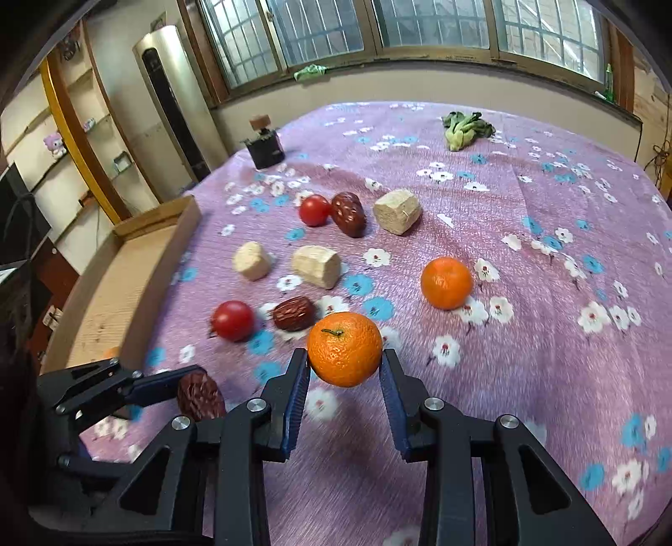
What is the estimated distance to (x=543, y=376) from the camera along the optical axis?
0.367 ft

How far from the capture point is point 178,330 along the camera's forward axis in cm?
20.4

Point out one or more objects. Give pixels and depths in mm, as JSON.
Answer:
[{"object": "mandarin", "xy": [344, 348], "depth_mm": 108}]

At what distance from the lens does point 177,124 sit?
1.27 m

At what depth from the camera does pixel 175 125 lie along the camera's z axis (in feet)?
4.19

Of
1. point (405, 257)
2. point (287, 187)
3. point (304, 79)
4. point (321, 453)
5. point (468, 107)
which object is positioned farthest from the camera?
point (304, 79)

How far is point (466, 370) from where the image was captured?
134 millimetres

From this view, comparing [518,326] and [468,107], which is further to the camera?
[468,107]

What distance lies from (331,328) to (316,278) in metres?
0.08

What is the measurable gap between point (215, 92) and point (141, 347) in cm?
218.1

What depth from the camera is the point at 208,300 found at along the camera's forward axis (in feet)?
0.72

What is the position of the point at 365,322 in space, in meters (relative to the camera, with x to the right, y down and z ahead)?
(0.010, 0.015, 0.117)

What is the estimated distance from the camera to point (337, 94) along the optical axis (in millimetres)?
1136

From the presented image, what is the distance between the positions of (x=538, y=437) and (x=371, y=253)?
0.18 m

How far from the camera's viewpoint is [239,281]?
22.5 centimetres

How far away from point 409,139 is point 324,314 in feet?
1.10

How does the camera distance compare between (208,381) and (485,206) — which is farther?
(485,206)

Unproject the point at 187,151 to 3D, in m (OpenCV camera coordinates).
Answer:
(-1.142, -1.021, 1.459)
